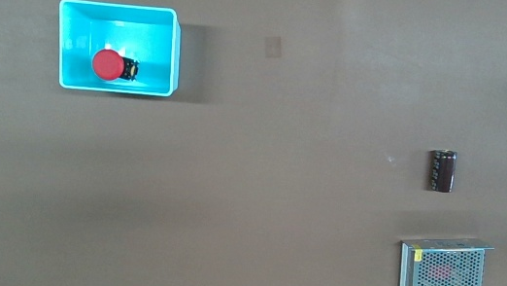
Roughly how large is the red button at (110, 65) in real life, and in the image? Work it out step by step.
True size: about 3.9 cm
Edge pixels: (92, 65), (123, 65)
Size in pixels = 123 - 92 = 31 px
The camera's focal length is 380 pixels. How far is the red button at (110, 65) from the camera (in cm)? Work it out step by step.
Depth = focal length * true size / size in pixels = 380 * 3.9 / 31 = 47.8 cm
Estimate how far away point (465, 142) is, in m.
0.577
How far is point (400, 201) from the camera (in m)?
0.591
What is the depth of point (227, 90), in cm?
55.4
